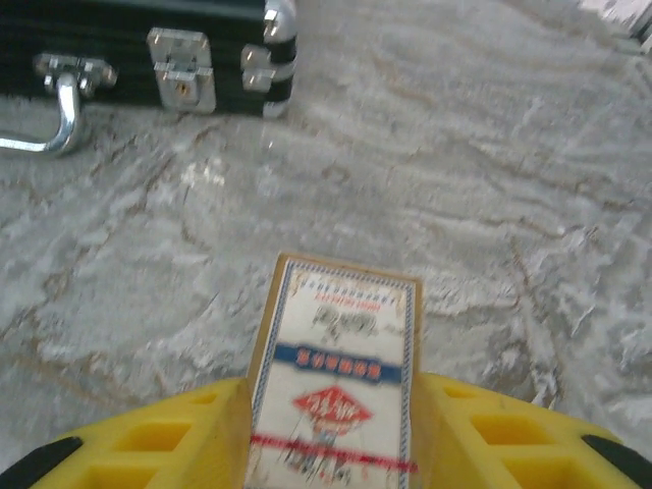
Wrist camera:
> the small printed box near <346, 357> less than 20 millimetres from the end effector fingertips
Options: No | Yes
No
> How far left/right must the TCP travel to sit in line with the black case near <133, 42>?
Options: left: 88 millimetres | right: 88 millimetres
left: 88 millimetres
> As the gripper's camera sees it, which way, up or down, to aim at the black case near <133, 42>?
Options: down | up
up
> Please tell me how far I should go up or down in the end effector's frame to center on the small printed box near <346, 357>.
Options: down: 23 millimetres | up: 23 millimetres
down: 23 millimetres
